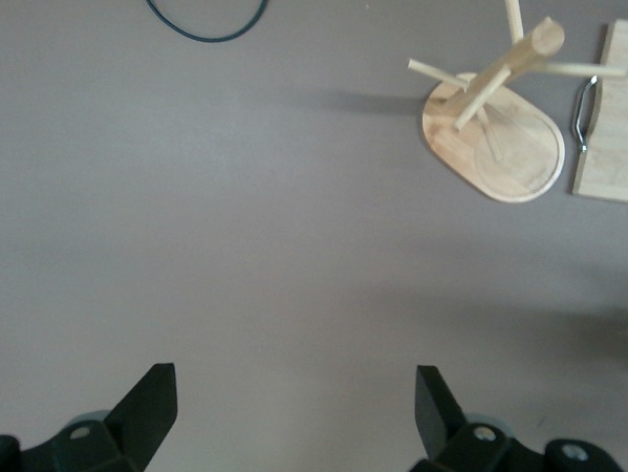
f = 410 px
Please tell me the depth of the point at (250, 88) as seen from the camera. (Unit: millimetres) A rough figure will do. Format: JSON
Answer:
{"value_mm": 607}
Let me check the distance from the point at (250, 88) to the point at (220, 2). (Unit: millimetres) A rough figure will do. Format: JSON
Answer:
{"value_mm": 131}
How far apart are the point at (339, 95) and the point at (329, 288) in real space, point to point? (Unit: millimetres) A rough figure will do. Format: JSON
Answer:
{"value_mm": 291}
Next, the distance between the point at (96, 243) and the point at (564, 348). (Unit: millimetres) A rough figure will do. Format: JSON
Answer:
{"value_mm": 754}
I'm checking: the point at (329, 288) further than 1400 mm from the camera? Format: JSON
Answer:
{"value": false}
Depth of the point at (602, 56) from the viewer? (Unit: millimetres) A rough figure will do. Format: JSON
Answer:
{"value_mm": 561}
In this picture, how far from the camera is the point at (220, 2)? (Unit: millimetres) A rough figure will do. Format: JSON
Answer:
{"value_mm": 595}
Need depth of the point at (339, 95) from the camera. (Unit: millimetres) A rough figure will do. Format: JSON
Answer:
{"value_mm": 598}
